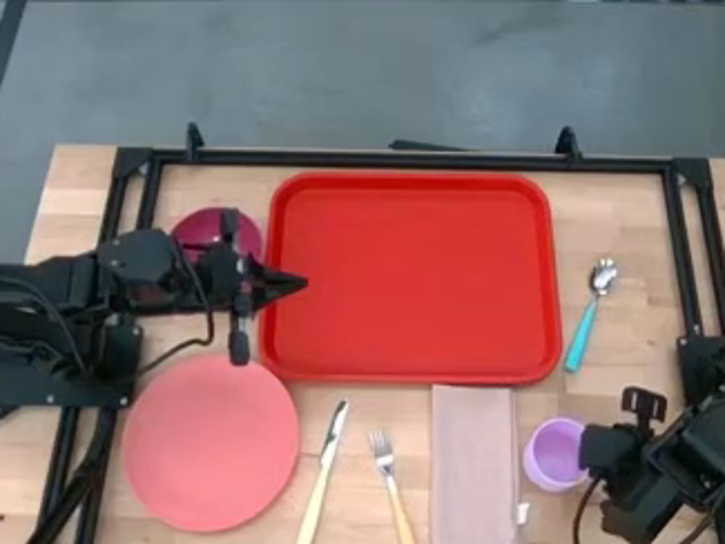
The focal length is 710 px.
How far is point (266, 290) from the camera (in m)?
0.83
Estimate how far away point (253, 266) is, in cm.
82.3
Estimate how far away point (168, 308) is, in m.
0.80
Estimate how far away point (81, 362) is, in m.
0.92
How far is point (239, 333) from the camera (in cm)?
80.0
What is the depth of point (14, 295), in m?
0.76
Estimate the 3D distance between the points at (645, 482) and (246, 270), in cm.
50.0
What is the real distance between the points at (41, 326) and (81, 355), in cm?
6.0
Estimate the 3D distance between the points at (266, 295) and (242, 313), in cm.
3.5
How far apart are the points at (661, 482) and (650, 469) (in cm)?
2.4
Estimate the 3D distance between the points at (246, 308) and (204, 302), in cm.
4.9
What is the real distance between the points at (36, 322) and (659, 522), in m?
0.77
